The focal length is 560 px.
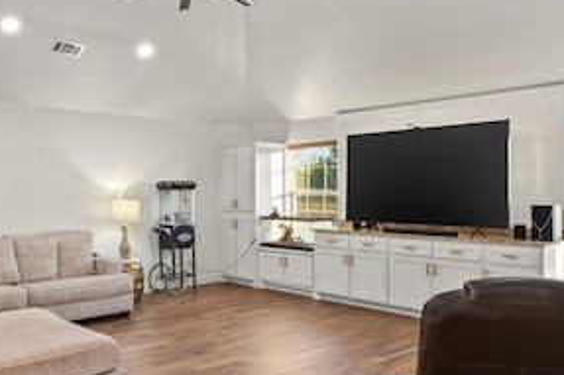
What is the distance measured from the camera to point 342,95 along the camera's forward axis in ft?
22.7

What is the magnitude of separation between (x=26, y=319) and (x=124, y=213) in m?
3.15

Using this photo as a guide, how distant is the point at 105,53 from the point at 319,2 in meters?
2.26

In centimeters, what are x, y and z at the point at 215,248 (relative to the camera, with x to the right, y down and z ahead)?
(-103, 91, 821)

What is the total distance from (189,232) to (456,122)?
3.51 meters

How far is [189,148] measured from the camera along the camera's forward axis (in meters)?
7.90

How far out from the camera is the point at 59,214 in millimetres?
6493

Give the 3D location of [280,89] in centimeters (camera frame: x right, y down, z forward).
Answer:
(-7, -124, 712)

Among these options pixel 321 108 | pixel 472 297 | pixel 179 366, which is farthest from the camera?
pixel 321 108

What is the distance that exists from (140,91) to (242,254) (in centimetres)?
279

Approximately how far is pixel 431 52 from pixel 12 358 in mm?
4640

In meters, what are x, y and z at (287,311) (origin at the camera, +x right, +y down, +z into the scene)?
(0.03, 1.42, 6.43)

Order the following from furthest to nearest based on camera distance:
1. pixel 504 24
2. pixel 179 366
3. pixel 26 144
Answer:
pixel 26 144 → pixel 504 24 → pixel 179 366

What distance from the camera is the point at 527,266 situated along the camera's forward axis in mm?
5591

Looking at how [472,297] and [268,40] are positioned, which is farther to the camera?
[268,40]

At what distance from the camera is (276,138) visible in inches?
327

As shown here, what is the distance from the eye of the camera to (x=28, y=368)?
9.70 feet

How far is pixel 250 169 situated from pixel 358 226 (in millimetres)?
1743

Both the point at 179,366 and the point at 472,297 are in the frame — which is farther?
the point at 179,366

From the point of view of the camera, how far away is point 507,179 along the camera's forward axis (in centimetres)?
588

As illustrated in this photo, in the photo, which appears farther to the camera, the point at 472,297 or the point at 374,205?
the point at 374,205

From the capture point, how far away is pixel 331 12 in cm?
550

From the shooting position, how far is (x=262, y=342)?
510 cm
